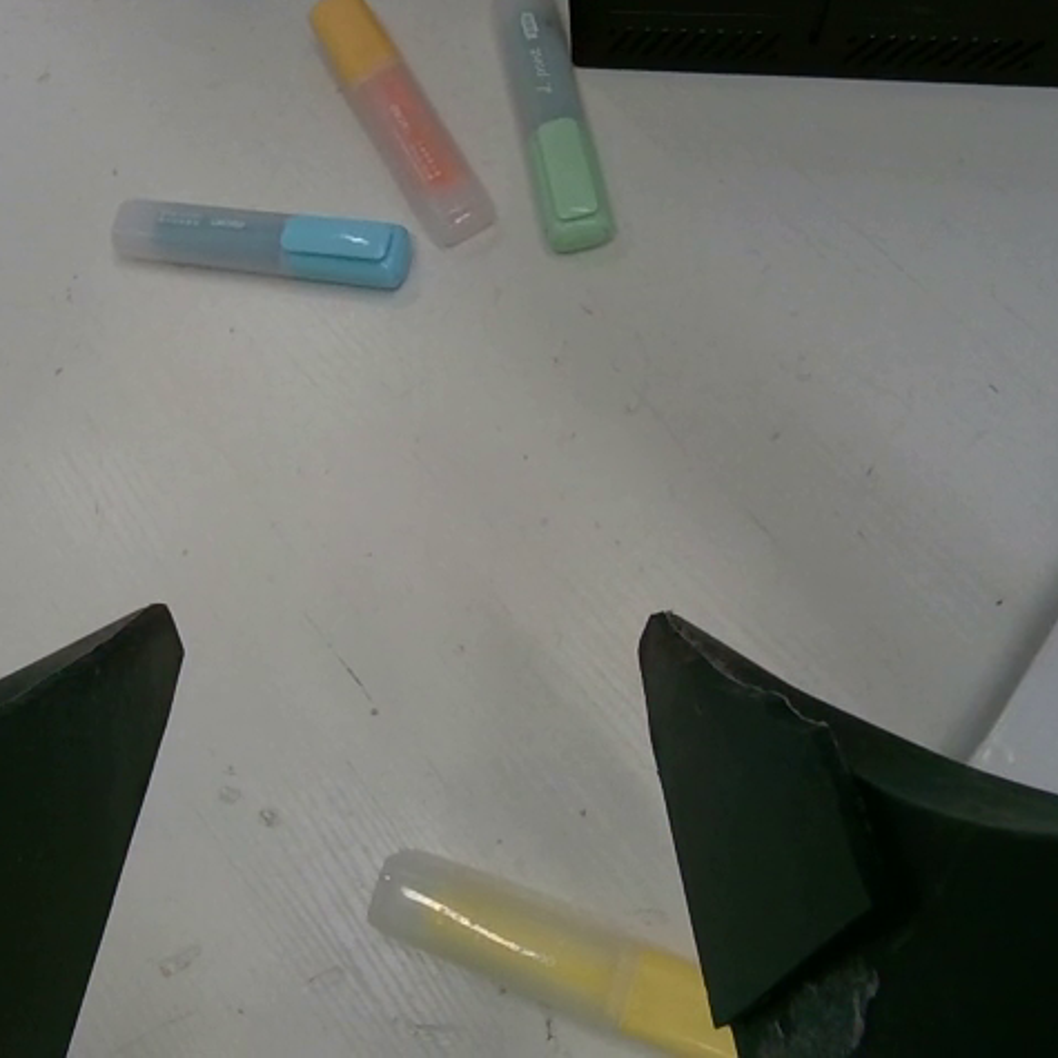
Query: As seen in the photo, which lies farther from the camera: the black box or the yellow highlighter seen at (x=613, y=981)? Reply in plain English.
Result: That would be the black box.
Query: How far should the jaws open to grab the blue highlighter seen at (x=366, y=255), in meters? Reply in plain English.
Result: About 0.022 meters, judging by the image.
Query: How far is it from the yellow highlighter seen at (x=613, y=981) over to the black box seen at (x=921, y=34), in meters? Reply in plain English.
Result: Somewhere around 0.315 meters.
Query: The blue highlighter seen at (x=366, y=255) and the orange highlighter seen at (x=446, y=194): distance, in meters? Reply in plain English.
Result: 0.037 meters or so.
